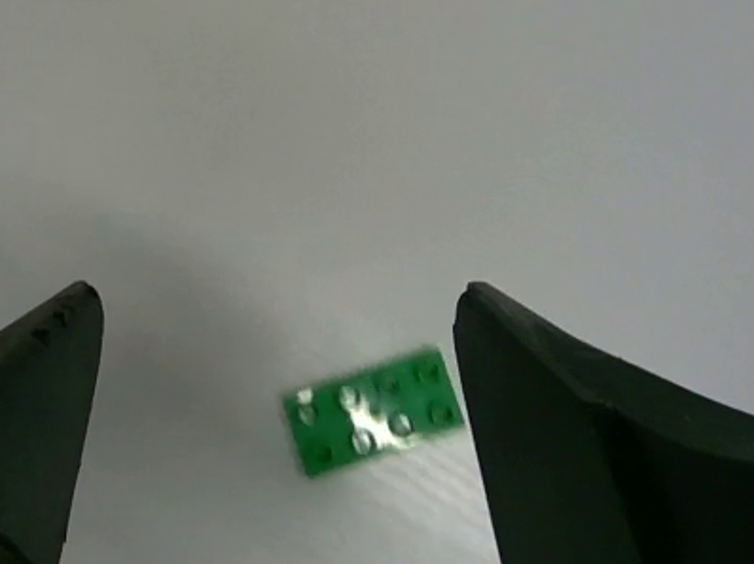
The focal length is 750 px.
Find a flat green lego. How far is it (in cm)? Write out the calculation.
Pixel: (374, 411)
Edge pixels: (359, 370), (386, 453)
Apparent size = √((386 − 359)² + (453 − 370)²) = 87 px
Physical size ≈ 3.2 cm
Depth = focal length × physical size ÷ apparent size = 750 × 3.2 ÷ 87 = 27.6 cm
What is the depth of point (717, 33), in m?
0.330
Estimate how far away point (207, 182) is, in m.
0.304
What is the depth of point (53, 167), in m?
0.303
